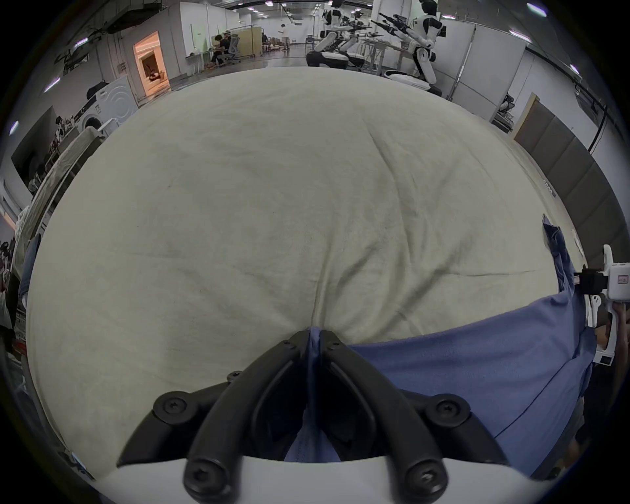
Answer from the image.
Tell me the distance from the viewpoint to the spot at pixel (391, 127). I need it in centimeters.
Looks like 20.5 cm.

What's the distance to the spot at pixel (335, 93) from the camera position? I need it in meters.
Looks like 0.263 m.

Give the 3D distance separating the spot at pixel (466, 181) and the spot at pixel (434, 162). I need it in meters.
Approximately 0.048 m.

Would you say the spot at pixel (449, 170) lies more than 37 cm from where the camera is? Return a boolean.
False

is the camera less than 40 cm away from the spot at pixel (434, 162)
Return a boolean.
True

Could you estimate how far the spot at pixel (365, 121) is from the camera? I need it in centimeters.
About 20.4 cm from the camera.

